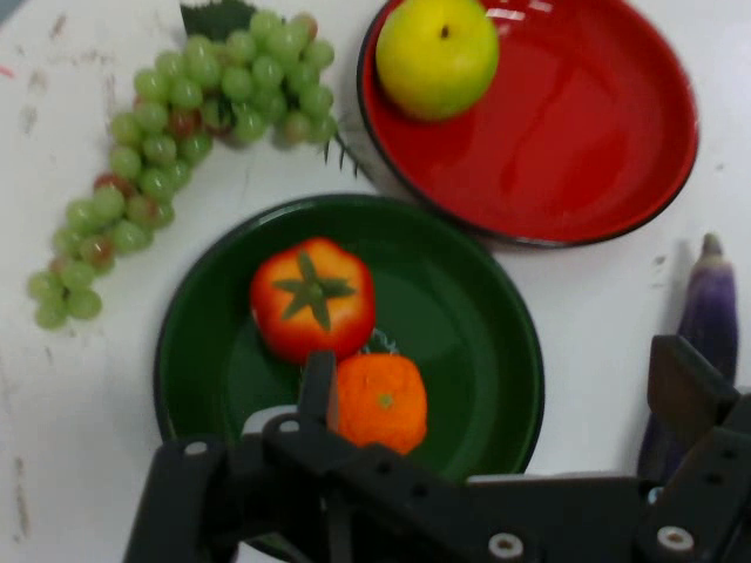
Q1. How wide is the tomato at column 311, row 292, for grasping purposes?
A. 141 mm B. 291 mm C. 68 mm
A1. C

